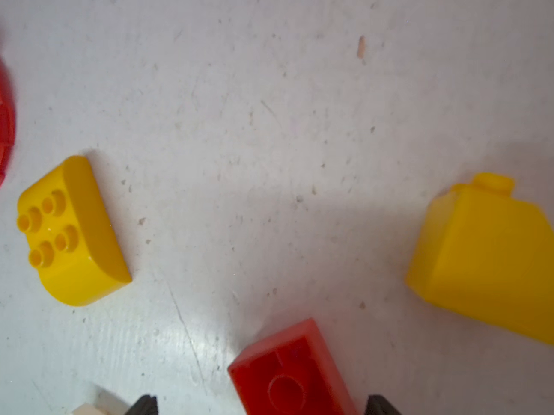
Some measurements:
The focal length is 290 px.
1. For a loop over y counting up from 0 in top-left-origin pixel coordinates, which is reached first, the yellow sloped brick @ (494, 262) or the long red brick @ (303, 414)?
the yellow sloped brick
2. If things can only be pushed rightward in the camera's view, which of the long red brick @ (303, 414) or the yellow sloped brick @ (494, 262) should be pushed to widen the gap between them?
the yellow sloped brick
3. After swapping the long red brick @ (303, 414) with the yellow sloped brick @ (494, 262), is the yellow sloped brick @ (494, 262) on the left or right side of the long red brick @ (303, 414), as seen by the camera?
left
